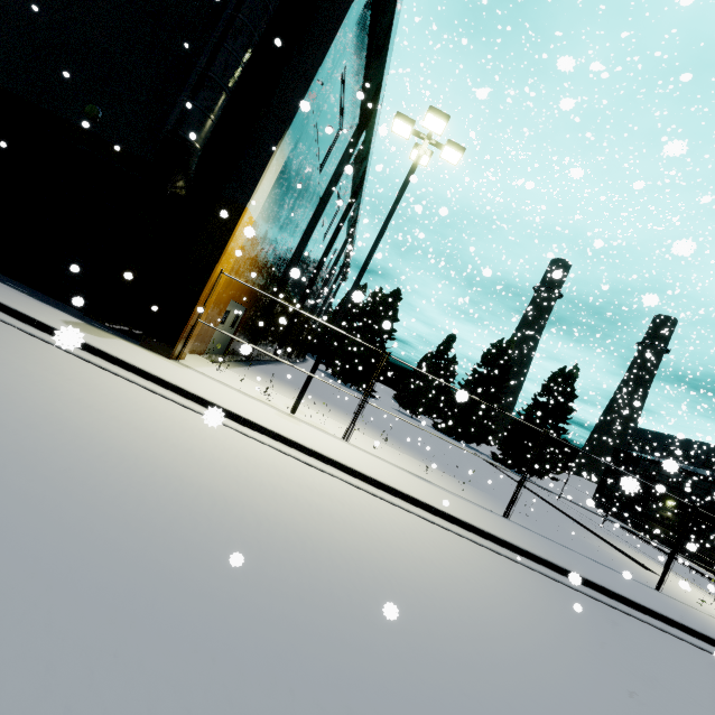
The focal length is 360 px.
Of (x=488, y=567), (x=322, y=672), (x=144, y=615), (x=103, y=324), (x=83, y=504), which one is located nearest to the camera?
(x=144, y=615)

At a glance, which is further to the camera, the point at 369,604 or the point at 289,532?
the point at 289,532

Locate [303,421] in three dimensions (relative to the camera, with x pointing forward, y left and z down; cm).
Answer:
(1080, 163, 194)

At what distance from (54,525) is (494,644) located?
5.12 metres

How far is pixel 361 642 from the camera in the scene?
3484 mm

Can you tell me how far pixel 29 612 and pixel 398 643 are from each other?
3193 mm

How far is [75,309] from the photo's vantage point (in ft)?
35.7

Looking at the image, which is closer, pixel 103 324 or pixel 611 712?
pixel 611 712

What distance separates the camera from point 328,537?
5.23 meters

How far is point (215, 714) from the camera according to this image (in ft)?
7.52

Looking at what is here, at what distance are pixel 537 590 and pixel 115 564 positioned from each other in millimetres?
7652

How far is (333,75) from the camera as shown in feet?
44.3

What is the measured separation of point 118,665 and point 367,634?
2.28 metres

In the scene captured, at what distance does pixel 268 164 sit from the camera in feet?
34.6

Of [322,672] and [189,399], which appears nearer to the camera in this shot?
[322,672]

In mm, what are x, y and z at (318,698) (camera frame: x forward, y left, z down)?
(2718, 292, 2587)

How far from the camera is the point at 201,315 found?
1067 cm

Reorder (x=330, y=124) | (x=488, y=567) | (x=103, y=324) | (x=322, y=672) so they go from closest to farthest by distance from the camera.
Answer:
(x=322, y=672) → (x=488, y=567) → (x=103, y=324) → (x=330, y=124)

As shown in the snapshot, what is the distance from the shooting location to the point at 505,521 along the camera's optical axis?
10.8m

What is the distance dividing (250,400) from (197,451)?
14.1 ft

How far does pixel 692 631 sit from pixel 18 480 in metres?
14.2

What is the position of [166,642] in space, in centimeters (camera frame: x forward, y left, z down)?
(258, 137, 205)

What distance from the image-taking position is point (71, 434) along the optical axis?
4626 millimetres
